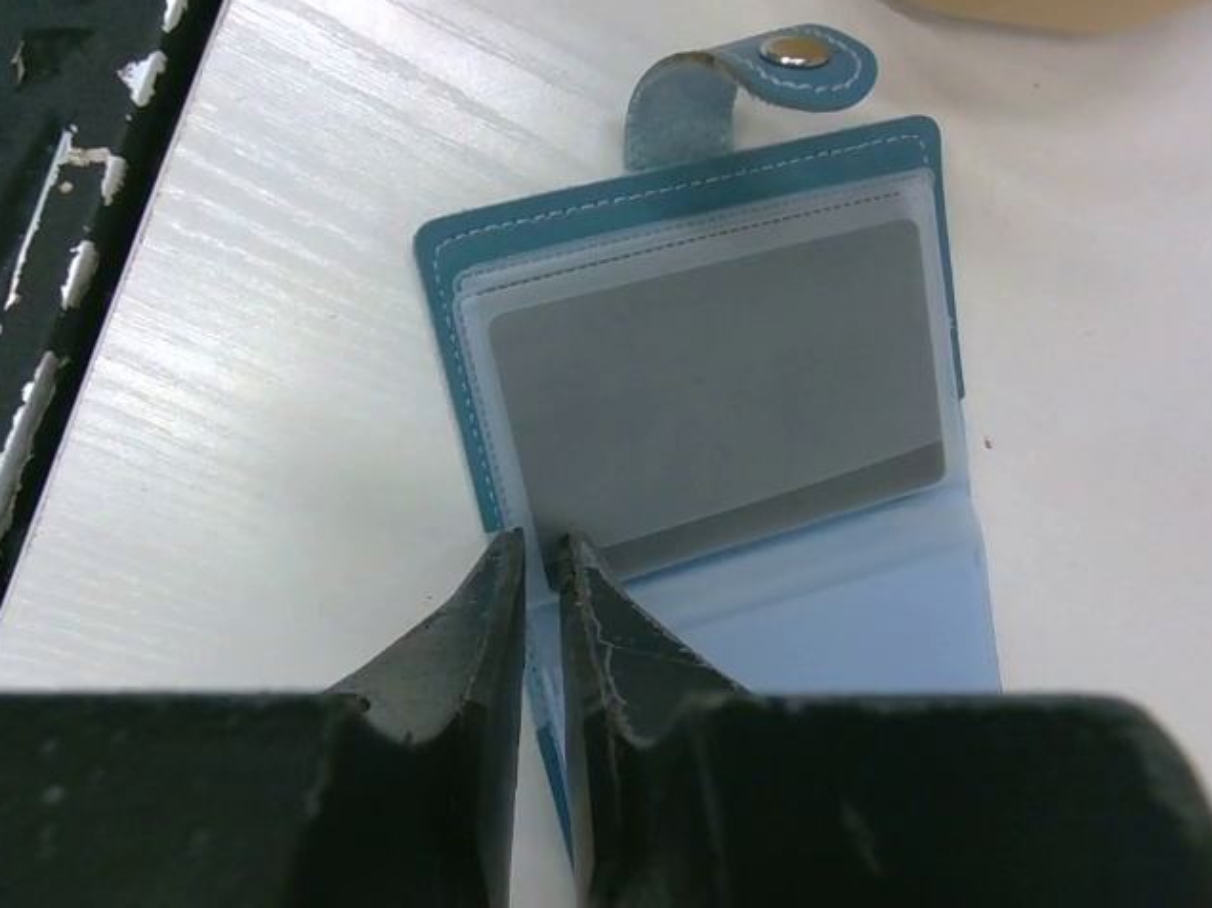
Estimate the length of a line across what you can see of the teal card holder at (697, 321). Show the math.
Real size ~ 10.1 cm
Edge pixels: (471, 463), (956, 342)
Size in pixels = sqrt((956 - 471)**2 + (463 - 342)**2) = 500 px
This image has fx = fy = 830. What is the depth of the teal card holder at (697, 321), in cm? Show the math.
Distance from the camera = focal length * real size / size in pixels = 830 * 10.1 / 500 = 16.8 cm
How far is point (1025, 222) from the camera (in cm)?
17.3
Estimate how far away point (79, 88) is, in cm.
13.2
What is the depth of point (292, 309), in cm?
14.5
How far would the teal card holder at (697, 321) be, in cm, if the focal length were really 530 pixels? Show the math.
Distance from the camera = focal length * real size / size in pixels = 530 * 10.1 / 500 = 10.7 cm
